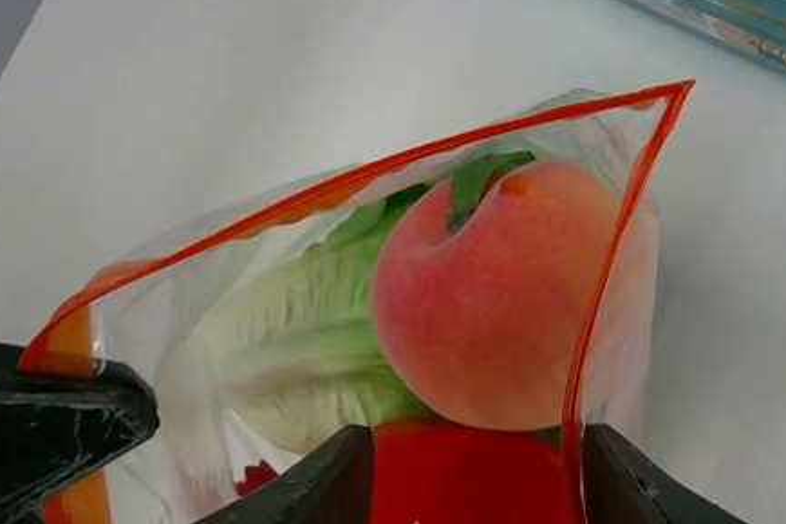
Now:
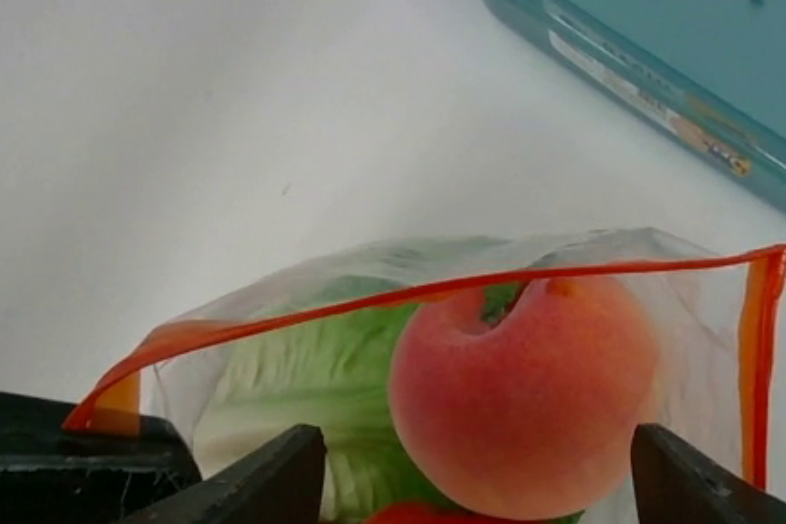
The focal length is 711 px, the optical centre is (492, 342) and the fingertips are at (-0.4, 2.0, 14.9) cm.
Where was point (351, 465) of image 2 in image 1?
[375, 393]
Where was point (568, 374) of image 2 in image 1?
[521, 275]
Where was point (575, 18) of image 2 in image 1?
out of view
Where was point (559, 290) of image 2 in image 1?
[512, 189]
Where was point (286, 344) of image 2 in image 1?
[308, 281]
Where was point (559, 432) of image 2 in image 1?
[517, 336]
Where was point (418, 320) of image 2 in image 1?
[392, 239]
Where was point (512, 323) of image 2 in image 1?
[467, 229]
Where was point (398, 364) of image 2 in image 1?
[374, 286]
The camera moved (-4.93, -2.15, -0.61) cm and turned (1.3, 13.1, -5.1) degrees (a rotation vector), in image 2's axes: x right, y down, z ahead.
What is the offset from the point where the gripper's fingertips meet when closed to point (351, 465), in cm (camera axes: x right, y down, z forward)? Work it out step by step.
In image 1: (375, 393)
Lens distortion: small
With the camera's turn undone = (375, 393) rotated by (-1.3, -13.1, 5.1) degrees = (193, 394)
Shift in x = 193 - 351 = -158 px
Pixels from centre = 193 - 492 = -299 px
Depth = (focal length · move right - pixels from centre · move ahead) / shift = (711 · (-4.93) - (-299) · (-0.61)) / (-158) = (-3505.23 - 182.39) / (-158) = -3687.62 / (-158) = 23.3 cm
Right of the camera = (x - centre x) · depth / focal length = (351 - 492) · 23.3 / 711 = -4.6 cm
Down from the camera = (y - centre y) · depth / focal length = (465 - 342) · 23.3 / 711 = 4.0 cm
From the fingertips = (right, down, depth) - fingertips = (-4.6, 4.0, 23.3) - (-0.4, 2.0, 14.9) = (-4.2, 2.0, 8.4) cm
Would closing now pinch that exact spot? no
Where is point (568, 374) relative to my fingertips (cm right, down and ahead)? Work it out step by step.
In image 1: (521, 275)
Lens distortion: small
With the camera's turn undone = (521, 275) rotated by (-1.3, -13.1, 5.1) degrees = (362, 286)
Shift in x = 362 - 568 = -206 px
Pixels from centre = 362 - 492 = -130 px
Depth = (focal length · move right - pixels from centre · move ahead) / shift = (711 · (-4.93) - (-130) · (-0.61)) / (-206) = (-3505.23 - 79.3) / (-206) = -3584.53 / (-206) = 17.4 cm
Right of the camera = (x - centre x) · depth / focal length = (568 - 492) · 17.4 / 711 = 1.9 cm
Down from the camera = (y - centre y) · depth / focal length = (374 - 342) · 17.4 / 711 = 0.8 cm
From the fingertips = (right, down, depth) - fingertips = (1.9, 0.8, 17.4) - (-0.4, 2.0, 14.9) = (2.3, -1.2, 2.5) cm
Would closing now pinch that exact spot? no
